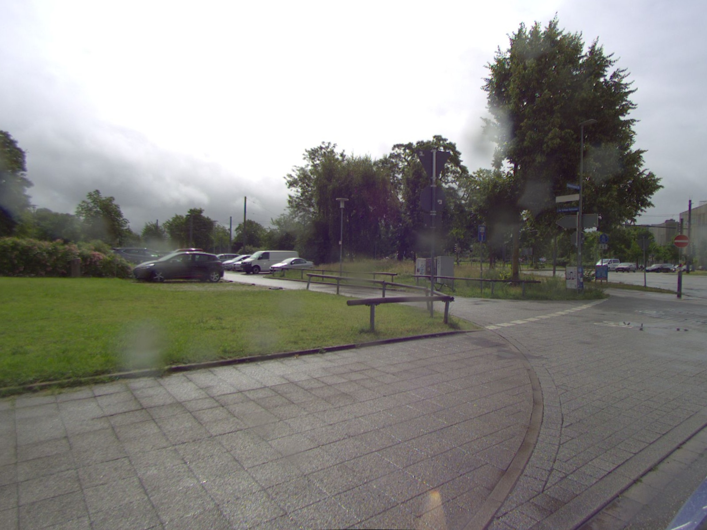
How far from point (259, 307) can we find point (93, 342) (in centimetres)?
464

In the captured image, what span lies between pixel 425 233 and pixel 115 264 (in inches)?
923

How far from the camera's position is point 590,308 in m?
13.0

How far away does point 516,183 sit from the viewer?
65.4 ft

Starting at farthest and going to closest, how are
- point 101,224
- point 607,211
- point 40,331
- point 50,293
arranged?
point 101,224 > point 607,211 > point 50,293 > point 40,331

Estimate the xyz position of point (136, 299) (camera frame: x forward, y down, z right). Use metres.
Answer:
(11.80, 0.87, -5.71)

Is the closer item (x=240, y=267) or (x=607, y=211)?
(x=607, y=211)

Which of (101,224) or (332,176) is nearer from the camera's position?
(101,224)

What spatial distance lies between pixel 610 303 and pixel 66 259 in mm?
22167

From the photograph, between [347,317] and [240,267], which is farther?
[240,267]

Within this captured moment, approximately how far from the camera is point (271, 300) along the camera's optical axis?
12.5 metres

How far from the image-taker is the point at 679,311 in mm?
12834

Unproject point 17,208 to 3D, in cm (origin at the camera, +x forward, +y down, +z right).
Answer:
(6021, -735, -4492)

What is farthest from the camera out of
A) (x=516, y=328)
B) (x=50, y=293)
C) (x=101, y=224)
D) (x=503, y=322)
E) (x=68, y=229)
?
(x=68, y=229)

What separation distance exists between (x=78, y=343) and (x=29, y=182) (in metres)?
72.8

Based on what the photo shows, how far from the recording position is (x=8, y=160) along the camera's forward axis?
60.2 meters

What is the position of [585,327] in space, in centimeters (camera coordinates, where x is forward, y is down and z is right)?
(931, 130, 502)

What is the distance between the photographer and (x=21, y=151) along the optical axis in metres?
62.7

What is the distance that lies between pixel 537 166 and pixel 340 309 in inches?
504

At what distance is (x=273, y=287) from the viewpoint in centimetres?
1805

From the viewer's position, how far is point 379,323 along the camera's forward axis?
8316 millimetres

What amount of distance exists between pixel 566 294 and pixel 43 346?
17.4 meters

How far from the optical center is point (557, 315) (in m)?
11.1
